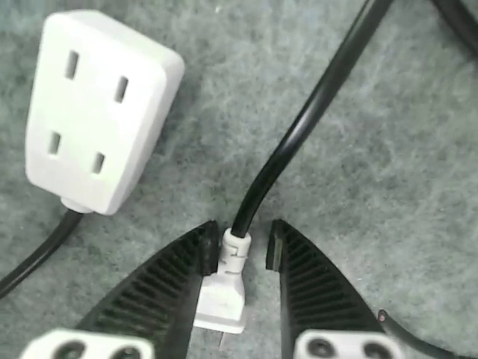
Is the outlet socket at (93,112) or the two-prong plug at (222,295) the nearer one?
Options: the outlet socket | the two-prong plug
the outlet socket
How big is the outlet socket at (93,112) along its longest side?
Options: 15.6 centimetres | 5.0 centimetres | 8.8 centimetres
5.0 centimetres
